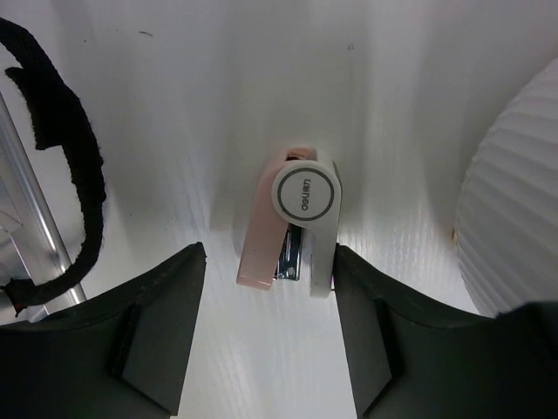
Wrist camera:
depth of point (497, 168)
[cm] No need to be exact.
11 centimetres
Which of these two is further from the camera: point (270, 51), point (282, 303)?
point (282, 303)
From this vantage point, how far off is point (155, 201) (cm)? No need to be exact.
15 centimetres
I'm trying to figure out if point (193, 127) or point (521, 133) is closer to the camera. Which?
point (521, 133)
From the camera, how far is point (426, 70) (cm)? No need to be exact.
13 centimetres
